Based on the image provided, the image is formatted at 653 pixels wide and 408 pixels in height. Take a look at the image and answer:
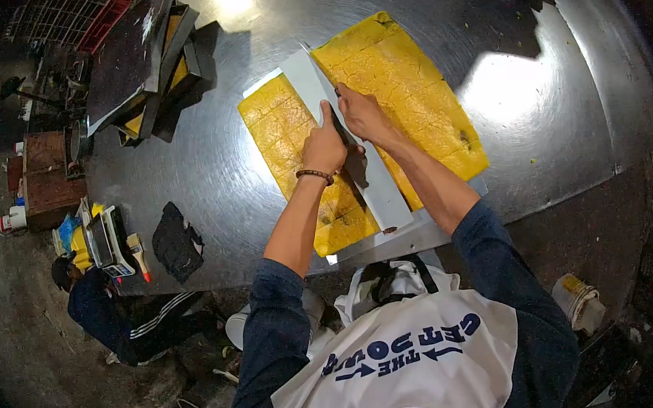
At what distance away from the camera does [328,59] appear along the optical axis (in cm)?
45.4

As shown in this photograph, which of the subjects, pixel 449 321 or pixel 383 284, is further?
pixel 383 284

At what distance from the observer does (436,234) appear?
0.502m

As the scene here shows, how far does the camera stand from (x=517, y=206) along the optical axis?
16.67 inches

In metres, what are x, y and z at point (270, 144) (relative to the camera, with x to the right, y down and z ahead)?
(-0.126, -0.133, 0.511)

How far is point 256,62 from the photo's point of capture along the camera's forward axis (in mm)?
518

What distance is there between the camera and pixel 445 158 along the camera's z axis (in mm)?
434

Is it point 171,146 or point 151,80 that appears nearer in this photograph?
point 151,80

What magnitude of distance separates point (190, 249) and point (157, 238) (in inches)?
6.94

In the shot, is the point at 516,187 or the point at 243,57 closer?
the point at 516,187

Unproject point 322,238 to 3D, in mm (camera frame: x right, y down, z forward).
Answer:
(-10, 77, 516)

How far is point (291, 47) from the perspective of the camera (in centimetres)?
49.3

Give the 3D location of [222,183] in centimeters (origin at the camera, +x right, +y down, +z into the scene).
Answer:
(-28.3, -5.9, 59.9)

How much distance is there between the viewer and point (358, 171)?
1.507 feet

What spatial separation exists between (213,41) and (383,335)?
0.821 m

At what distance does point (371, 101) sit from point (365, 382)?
39.8 centimetres

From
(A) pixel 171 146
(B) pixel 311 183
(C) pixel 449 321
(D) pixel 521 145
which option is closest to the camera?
(C) pixel 449 321

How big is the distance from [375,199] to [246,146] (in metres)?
0.346

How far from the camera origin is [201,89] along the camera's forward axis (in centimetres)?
55.5

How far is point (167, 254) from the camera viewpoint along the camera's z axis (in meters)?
0.683

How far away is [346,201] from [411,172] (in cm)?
18.3

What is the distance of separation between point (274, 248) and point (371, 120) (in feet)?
0.815

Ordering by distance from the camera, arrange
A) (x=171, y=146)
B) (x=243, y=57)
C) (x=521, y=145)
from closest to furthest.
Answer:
(x=521, y=145) < (x=243, y=57) < (x=171, y=146)
